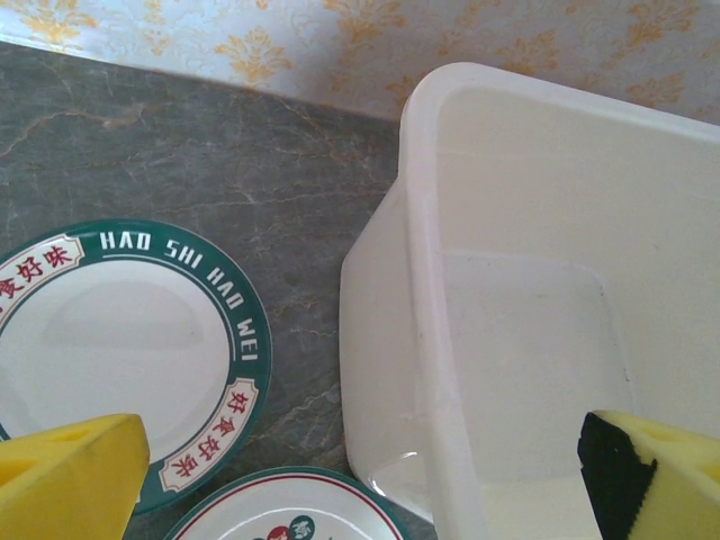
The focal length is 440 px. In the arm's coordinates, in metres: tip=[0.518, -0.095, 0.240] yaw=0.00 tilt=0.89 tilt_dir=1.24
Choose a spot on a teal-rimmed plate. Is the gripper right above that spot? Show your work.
Teal-rimmed plate: pixel (128, 315)
Spot straight below the gripper: (239, 442)
Error right in the image ≈ -0.075 m
Error up in the image ≈ 0.076 m
Image right, in the arm's axes = (cos(yaw), sin(yaw)) = (cos(0.00), sin(0.00)) = (1.000, 0.000)
Image up, in the arm's axes = (-sin(yaw), cos(yaw)) = (0.000, 1.000)
Move = error right * image right + error up * image up = -0.075 * (1.000, 0.000) + 0.076 * (0.000, 1.000) = (-0.075, 0.076) m
New position = tip + move = (0.518, -0.095) + (-0.075, 0.076) = (0.443, -0.019) m
Distance to move = sqrt((-0.075)^2 + 0.076^2) = 0.107 m
Lined up (within 0.02 m)? 0.107 >= 0.02, so no
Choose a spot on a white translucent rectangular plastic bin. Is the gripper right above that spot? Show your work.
White translucent rectangular plastic bin: pixel (531, 276)
Spot straight below the gripper: (239, 442)
Error right in the image ≈ 0.252 m
Error up in the image ≈ 0.143 m
Image right, in the arm's axes = (cos(yaw), sin(yaw)) = (cos(0.00), sin(0.00)) = (1.000, 0.000)
Image up, in the arm's axes = (-sin(yaw), cos(yaw)) = (0.000, 1.000)
Move = error right * image right + error up * image up = 0.252 * (1.000, 0.000) + 0.143 * (0.000, 1.000) = (0.252, 0.143) m
New position = tip + move = (0.518, -0.095) + (0.252, 0.143) = (0.770, 0.048) m
Distance to move = sqrt(0.252^2 + 0.143^2) = 0.290 m
Lined up (within 0.02 m)? 0.290 >= 0.02, so no
